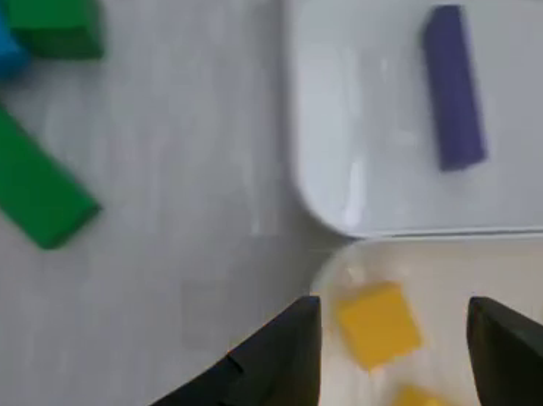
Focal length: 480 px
what length is the purple bar at (454, 88)
[A] 121 millimeters
[B] 85 millimeters
[B] 85 millimeters
